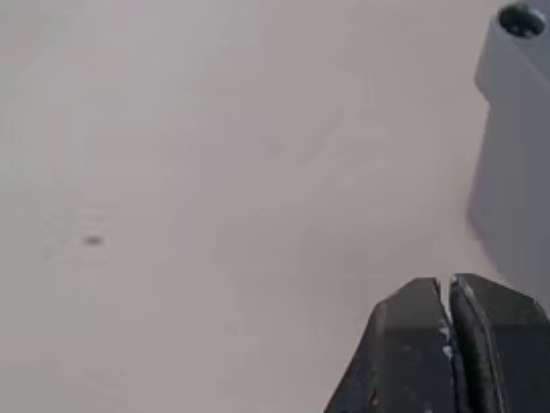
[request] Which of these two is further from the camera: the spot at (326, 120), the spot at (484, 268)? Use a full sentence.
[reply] Between the spot at (326, 120) and the spot at (484, 268), the object deeper in the scene is the spot at (326, 120).
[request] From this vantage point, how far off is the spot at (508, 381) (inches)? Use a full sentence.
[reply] As far as I can tell, the spot at (508, 381) is 2.7 inches from the camera.
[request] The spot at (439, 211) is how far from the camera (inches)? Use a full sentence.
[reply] Seen from the camera, the spot at (439, 211) lies at a depth of 6.7 inches.
